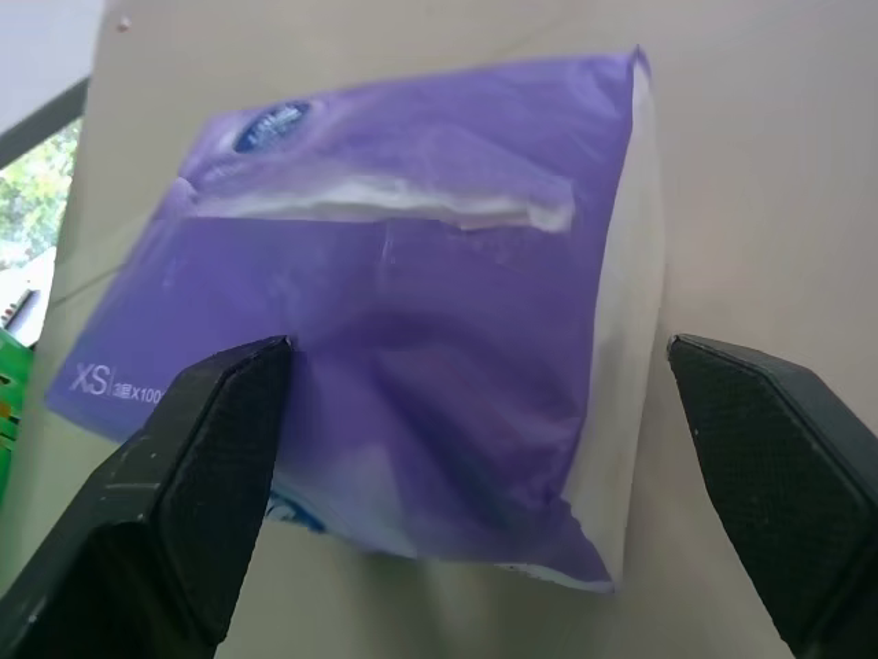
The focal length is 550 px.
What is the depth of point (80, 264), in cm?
25.3
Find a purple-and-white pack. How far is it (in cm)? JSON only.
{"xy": [449, 234], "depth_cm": 9.3}
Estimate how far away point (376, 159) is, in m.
0.110
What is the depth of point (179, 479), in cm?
6.0
